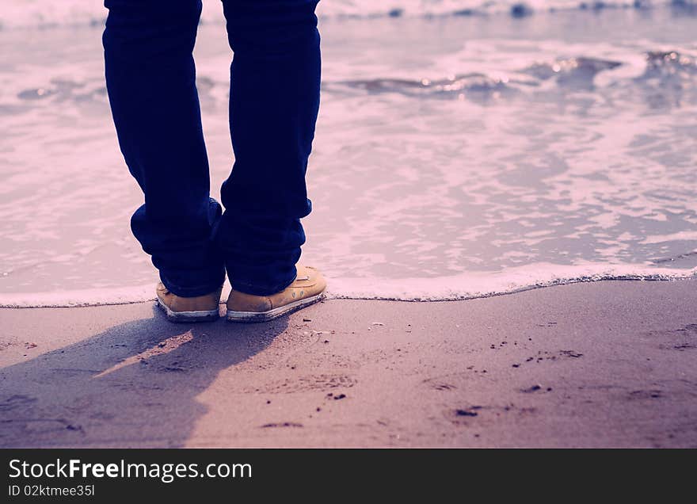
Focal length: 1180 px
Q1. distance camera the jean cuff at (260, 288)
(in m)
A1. approximately 2.50 metres

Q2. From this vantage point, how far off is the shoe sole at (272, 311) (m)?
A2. approximately 2.53 metres

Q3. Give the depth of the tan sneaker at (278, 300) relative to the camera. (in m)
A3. approximately 2.54 metres

